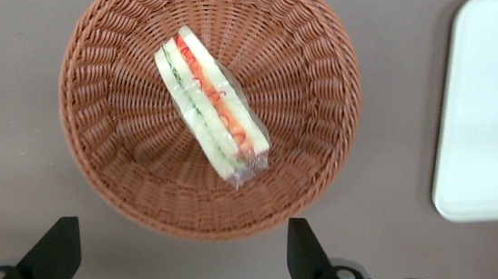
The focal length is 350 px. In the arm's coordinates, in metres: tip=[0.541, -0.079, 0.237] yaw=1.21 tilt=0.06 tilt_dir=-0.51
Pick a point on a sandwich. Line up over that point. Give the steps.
Sandwich: at (210, 114)
Going straight down, the gripper lands at: (198, 139)
Offset right in the image ≈ 0.010 m
Offset up in the image ≈ 0.019 m
Image right, in the arm's axes = (cos(yaw), sin(yaw)) = (cos(1.21), sin(1.21)) = (0.353, 0.936)
Image up, in the arm's axes = (-sin(yaw), cos(yaw)) = (-0.936, 0.353)
Move = offset right × image right + offset up × image up = 0.010 × (0.353, 0.936) + 0.019 × (-0.936, 0.353) = (-0.014, 0.016) m
Target = tip + move = (0.541, -0.079) + (-0.014, 0.016) = (0.527, -0.063) m
Distance to move = √((-0.014)² + 0.016²) = 0.021 m
Lined up before moving (within 0.02 m)? 0.021 ≥ 0.02, so no
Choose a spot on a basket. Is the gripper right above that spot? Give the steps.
Basket: at (110, 124)
Going straight down, the gripper lands at: (198, 139)
Offset right in the image ≈ -0.102 m
Offset up in the image ≈ -0.013 m (measured in the arm's xy plane; from this camera angle, the point appears above the landing spot)
Image right, in the arm's axes = (cos(yaw), sin(yaw)) = (cos(1.21), sin(1.21)) = (0.353, 0.936)
Image up, in the arm's axes = (-sin(yaw), cos(yaw)) = (-0.936, 0.353)
Move = offset right × image right + offset up × image up = -0.102 × (0.353, 0.936) + (-0.013) × (-0.936, 0.353) = (-0.024, -0.100) m
Target = tip + move = (0.541, -0.079) + (-0.024, -0.100) = (0.517, -0.179) m
Distance to move = √((-0.024)² + (-0.100)²) = 0.103 m
Lined up (within 0.02 m)? 0.103 ≥ 0.02, so no
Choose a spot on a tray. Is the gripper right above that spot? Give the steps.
Tray: at (470, 114)
Going straight down, the gripper lands at: (198, 139)
Offset right in the image ≈ 0.306 m
Offset up in the image ≈ -0.009 m (measured in the arm's xy plane; from this camera angle, the point appears above the landing spot)
Image right, in the arm's axes = (cos(yaw), sin(yaw)) = (cos(1.21), sin(1.21)) = (0.353, 0.936)
Image up, in the arm's axes = (-sin(yaw), cos(yaw)) = (-0.936, 0.353)
Move = offset right × image right + offset up × image up = 0.306 × (0.353, 0.936) + (-0.009) × (-0.936, 0.353) = (0.116, 0.283) m
Target = tip + move = (0.541, -0.079) + (0.116, 0.283) = (0.657, 0.204) m
Distance to move = √(0.116² + 0.283²) = 0.306 m
Lined up (within 0.02 m)? 0.306 ≥ 0.02, so no
